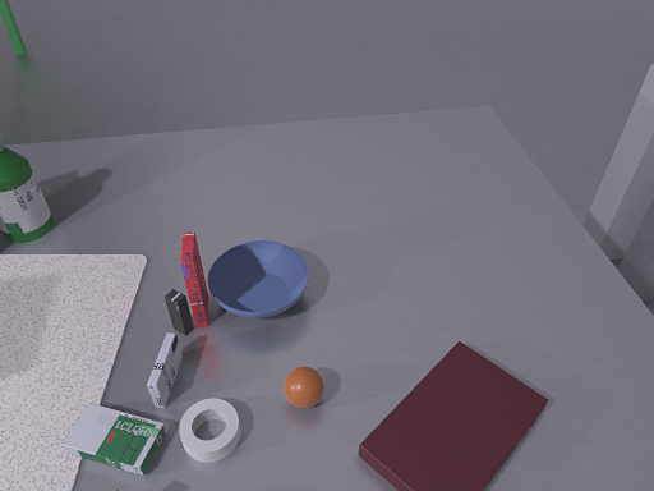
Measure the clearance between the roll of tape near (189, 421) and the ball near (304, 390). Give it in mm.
49

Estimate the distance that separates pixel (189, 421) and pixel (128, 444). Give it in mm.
56

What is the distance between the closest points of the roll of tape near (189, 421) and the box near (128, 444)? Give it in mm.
15

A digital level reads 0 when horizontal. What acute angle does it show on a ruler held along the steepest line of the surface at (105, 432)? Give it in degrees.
0

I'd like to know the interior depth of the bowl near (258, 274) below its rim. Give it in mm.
31

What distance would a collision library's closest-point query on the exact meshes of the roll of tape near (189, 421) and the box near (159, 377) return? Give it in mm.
31

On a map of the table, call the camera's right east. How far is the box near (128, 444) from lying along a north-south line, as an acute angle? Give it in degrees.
75

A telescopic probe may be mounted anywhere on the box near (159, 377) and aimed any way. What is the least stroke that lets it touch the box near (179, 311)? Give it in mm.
27

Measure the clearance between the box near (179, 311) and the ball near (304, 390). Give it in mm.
135

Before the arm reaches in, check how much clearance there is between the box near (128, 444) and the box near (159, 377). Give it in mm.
21

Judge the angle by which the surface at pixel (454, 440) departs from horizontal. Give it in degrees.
0

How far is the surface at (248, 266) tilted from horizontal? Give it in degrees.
38

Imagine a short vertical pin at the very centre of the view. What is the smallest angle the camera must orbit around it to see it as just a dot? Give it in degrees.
47

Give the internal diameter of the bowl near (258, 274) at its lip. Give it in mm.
113

